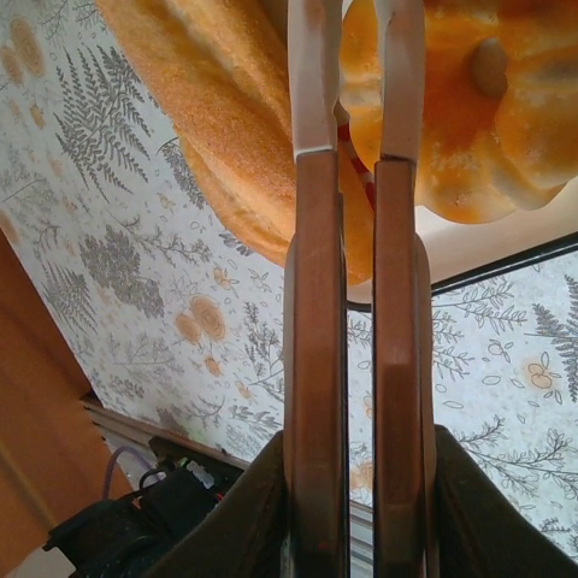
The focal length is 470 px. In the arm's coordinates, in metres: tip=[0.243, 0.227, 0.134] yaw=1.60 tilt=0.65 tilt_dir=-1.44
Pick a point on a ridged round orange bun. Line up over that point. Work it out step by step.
Ridged round orange bun: at (540, 108)
Going straight down, the gripper lands at: (534, 258)
Gap right in the picture ≈ 0.004 m
Gap up in the picture ≈ 0.056 m
Picture right, in the arm's axes = (cos(yaw), sin(yaw)) = (cos(1.60), sin(1.60)) = (-0.029, 1.000)
Picture up, in the arm's axes = (-sin(yaw), cos(yaw)) = (-1.000, -0.029)
Move = gap right * picture right + gap up * picture up = 0.004 * (-0.029, 1.000) + 0.056 * (-1.000, -0.029) = (-0.056, 0.002) m
Goal = tip + move = (0.243, 0.227) + (-0.056, 0.002) = (0.187, 0.229) m
Distance to move = sqrt((-0.056)^2 + 0.002^2) = 0.056 m
Lined up before moving (within 0.02 m)? 0.056 >= 0.02, so no
